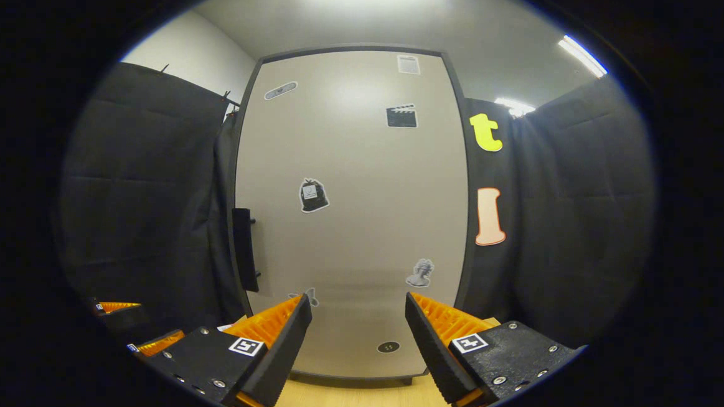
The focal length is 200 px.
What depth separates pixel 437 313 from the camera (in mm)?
107

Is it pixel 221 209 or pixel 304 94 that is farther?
pixel 221 209

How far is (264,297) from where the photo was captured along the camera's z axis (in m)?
0.29

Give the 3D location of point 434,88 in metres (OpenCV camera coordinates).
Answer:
(0.128, -0.230, 0.277)

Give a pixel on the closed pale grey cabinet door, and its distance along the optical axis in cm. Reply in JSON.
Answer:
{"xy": [355, 215], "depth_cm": 28.7}

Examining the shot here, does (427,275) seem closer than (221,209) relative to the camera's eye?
Yes

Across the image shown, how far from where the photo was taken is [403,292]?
28.4 cm

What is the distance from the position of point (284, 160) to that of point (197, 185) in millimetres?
976

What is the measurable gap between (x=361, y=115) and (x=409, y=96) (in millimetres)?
93

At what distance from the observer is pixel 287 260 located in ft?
0.96

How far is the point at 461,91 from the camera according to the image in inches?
10.66

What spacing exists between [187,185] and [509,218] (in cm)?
166.5

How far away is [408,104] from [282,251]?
0.34 meters

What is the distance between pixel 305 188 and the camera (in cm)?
29.1

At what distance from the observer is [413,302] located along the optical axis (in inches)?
5.10

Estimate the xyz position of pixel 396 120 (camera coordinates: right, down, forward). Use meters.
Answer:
(0.054, -0.147, 0.283)

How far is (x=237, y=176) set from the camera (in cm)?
29.5
